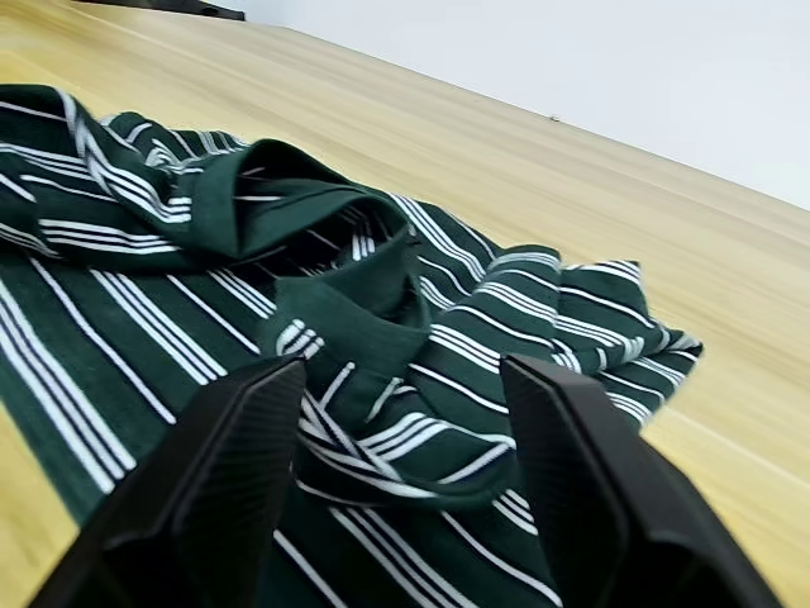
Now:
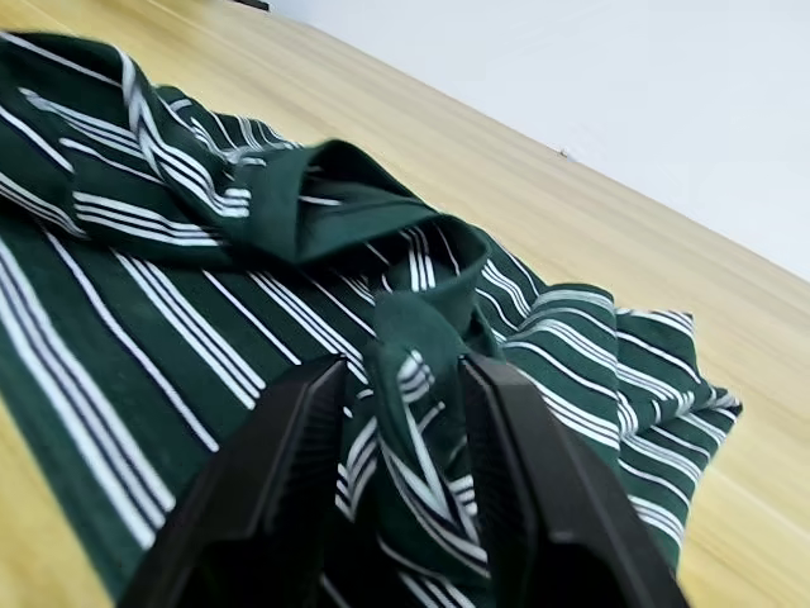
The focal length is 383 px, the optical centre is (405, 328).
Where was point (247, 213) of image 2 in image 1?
[189, 218]
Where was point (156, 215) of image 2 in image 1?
[115, 231]
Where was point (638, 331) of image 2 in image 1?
[584, 283]
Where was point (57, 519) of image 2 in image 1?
[41, 481]
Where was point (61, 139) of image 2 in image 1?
[21, 175]
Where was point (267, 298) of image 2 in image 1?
[224, 291]
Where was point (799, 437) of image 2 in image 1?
[777, 368]
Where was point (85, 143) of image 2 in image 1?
[42, 176]
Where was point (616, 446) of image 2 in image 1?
hidden
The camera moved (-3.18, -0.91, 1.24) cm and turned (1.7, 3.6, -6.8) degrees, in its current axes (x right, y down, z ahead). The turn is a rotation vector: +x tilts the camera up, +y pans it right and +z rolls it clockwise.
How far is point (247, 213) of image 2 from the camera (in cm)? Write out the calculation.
Same point in image 1: (189, 218)
Lens distortion: small
With the camera's turn undone = (189, 218) rotated by (-1.7, -3.6, 6.8) degrees = (173, 199)
Shift in x = 173 - 247 = -74 px
Pixels from centre = 173 - 405 = -232 px
Depth = (focal length · move right - pixels from centre · move ahead) / shift = (383 · (-3.18) - (-232) · 1.24) / (-74) = (-1217.94 - (-287.68)) / (-74) = -930.26 / (-74) = 12.6 cm
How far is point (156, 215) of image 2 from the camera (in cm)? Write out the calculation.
Same point in image 1: (115, 231)
Lens distortion: small
With the camera's turn undone = (115, 231) rotated by (-1.7, -3.6, 6.8) degrees = (92, 202)
Shift in x = 92 - 156 = -64 px
Pixels from centre = 92 - 405 = -313 px
Depth = (focal length · move right - pixels from centre · move ahead) / shift = (383 · (-3.18) - (-313) · 1.24) / (-64) = (-1217.94 - (-388.12)) / (-64) = -829.82 / (-64) = 13.0 cm
